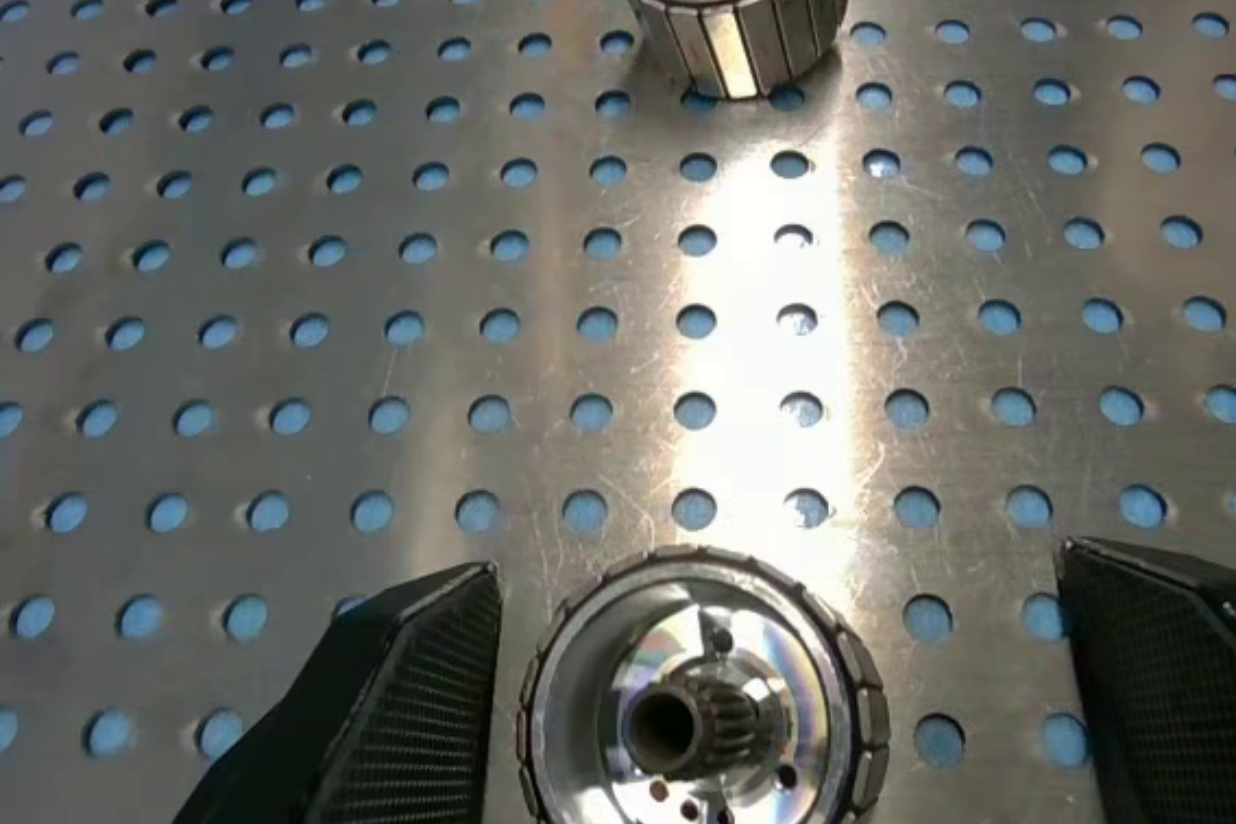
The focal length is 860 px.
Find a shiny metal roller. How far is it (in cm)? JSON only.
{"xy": [737, 11], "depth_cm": 13.8}
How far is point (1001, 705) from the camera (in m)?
0.11
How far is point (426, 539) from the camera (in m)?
0.12
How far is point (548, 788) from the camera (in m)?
0.09
